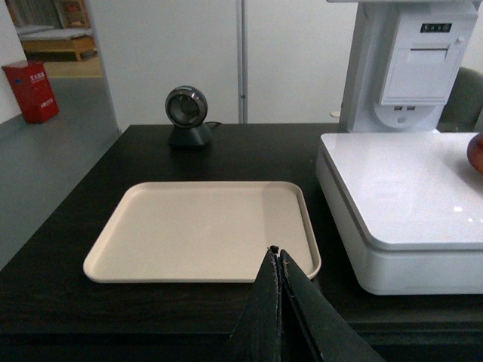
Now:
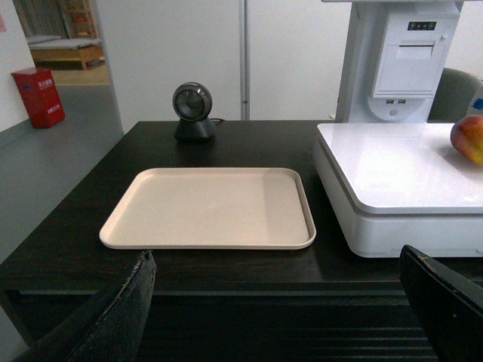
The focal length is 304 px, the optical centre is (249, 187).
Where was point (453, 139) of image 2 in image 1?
[471, 157]
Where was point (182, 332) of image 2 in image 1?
out of view
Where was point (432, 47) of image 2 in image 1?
[447, 50]
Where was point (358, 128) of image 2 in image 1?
[363, 139]
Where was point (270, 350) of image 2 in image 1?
out of view
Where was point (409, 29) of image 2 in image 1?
[422, 31]
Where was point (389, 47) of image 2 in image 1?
[399, 50]
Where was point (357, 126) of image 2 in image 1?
[362, 136]
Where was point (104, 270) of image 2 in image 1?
[88, 309]
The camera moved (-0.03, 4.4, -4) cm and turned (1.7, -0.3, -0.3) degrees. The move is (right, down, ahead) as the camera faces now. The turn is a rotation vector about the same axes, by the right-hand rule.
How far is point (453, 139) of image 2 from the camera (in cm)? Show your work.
Match in image 1: (471, 157)
Lens distortion: small
Corrected for the turn = (471, 157) rotated by (-1.7, 0.3, 0.3) degrees = (473, 167)
Shift in y = 167 - 139 = 28 px
Pixels from centre = 167 - 187 = -20 px
Depth = (focal length · move down - pixels from centre · move ahead) / shift = (304 · 4.4 - (-20) · (-4)) / 28 = (1337.6 - 80) / 28 = 1257.6 / 28 = 44.9 cm
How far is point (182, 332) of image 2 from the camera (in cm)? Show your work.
Match in image 1: out of view, so can't triangulate
Estimated depth ≈ 39.3 cm
